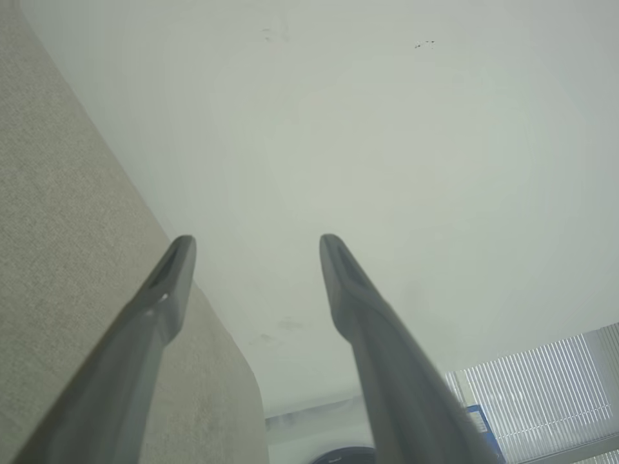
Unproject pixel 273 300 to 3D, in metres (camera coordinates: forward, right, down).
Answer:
(0.851, -0.098, 0.184)

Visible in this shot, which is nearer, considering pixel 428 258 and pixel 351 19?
pixel 351 19

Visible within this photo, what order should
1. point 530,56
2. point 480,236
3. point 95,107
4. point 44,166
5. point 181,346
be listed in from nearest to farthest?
point 44,166
point 181,346
point 95,107
point 530,56
point 480,236

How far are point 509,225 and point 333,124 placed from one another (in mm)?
585

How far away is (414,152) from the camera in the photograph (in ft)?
2.250

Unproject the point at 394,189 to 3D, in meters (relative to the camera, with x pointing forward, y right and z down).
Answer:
(0.730, 0.187, -0.097)

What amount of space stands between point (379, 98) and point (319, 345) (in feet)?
2.452

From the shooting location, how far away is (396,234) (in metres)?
0.816

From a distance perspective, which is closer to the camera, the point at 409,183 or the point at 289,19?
the point at 289,19

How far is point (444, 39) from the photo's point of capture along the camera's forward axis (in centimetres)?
56.0

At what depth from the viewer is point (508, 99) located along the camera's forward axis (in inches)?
26.05

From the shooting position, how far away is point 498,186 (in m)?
0.795

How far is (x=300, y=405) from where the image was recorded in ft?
3.709

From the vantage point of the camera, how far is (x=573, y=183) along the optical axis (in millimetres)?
849

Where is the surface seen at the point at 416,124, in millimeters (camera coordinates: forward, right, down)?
(646, 210, -215)

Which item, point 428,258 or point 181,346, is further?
point 428,258

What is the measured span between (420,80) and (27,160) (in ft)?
2.003

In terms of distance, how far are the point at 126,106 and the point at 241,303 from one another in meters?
0.546

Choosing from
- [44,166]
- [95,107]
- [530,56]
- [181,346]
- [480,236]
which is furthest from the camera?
[480,236]

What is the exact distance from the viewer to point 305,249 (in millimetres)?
773

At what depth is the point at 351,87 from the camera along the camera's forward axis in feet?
1.874

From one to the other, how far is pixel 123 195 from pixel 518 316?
118.9 centimetres

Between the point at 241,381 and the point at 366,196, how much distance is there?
0.460 meters
